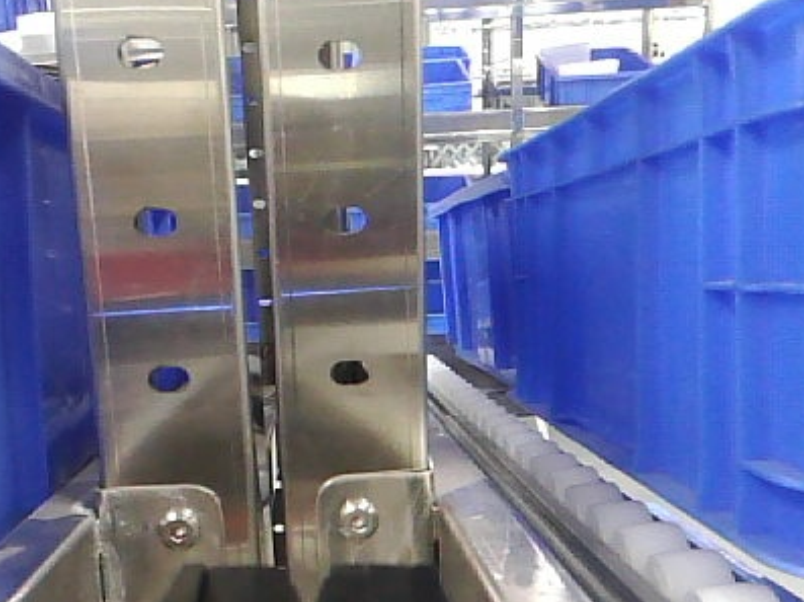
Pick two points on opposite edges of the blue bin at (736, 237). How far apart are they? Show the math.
Real size ≈ 15.0 cm
Edges: (736, 21), (736, 538)
Apparent size = 538 − 21 = 517 px
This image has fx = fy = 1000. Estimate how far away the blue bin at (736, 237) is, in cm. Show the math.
Depth = focal length × real size / apparent size = 1000 × 15.0 / 517 = 29.0 cm
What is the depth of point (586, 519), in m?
0.437
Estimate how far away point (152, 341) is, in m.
0.300
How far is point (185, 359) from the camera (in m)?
0.298
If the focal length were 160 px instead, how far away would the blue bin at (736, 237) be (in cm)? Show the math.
Depth = focal length × real size / apparent size = 160 × 15.0 / 517 = 4.6 cm
